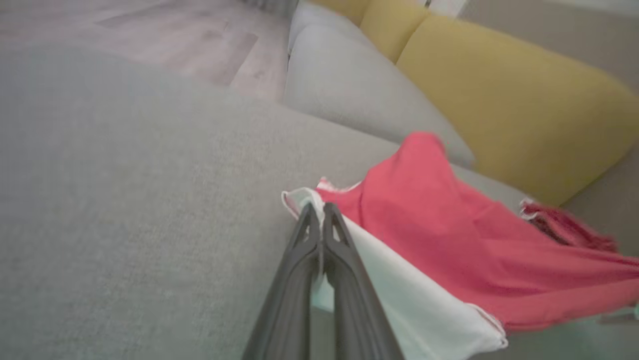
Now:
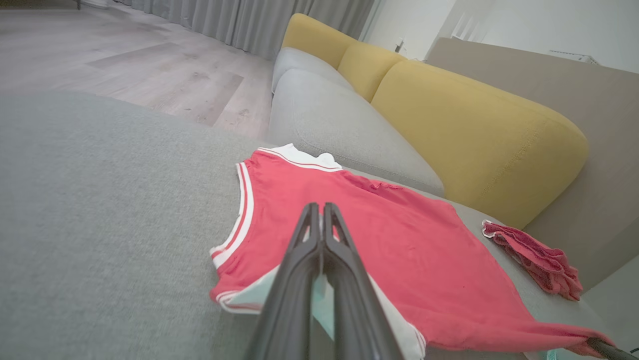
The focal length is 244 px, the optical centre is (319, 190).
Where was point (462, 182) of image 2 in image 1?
[495, 155]
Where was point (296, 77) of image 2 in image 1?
[315, 34]
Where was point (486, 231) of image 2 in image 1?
[525, 212]
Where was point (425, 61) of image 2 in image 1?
[460, 16]
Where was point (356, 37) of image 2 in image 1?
out of view
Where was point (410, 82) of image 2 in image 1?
[442, 41]
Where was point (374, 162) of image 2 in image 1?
[400, 131]
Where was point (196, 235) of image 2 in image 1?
[204, 212]
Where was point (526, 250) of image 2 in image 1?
[571, 234]
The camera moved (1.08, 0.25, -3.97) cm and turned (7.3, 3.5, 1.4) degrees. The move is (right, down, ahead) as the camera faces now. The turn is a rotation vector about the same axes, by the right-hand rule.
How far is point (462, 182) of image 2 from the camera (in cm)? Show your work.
In image 1: (495, 155)
Lens distortion: small
With the camera's turn undone = (495, 155) rotated by (-7.3, -3.5, -1.4) degrees = (471, 183)
Shift in x = 471 − 462 = 9 px, too small to triangulate
Estimated depth ≈ 79.7 cm
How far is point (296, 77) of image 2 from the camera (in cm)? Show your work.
In image 1: (315, 34)
Lens distortion: small
With the camera's turn undone = (315, 34) rotated by (-7.3, -3.5, -1.4) degrees = (298, 75)
Shift in x = 298 − 296 = 2 px, too small to triangulate
Estimated depth ≈ 124.5 cm
